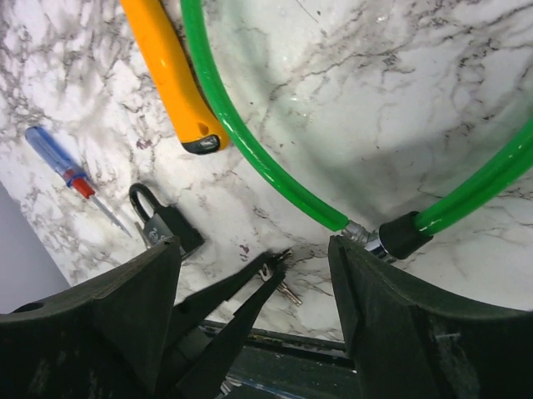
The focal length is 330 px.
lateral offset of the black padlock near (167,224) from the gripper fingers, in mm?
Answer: Left: 85 millimeters
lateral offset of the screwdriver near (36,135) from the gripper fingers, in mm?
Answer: Left: 277 millimeters
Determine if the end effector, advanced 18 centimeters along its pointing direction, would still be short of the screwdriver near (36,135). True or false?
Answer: True
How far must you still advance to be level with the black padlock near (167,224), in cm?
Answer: About 9.3 centimeters
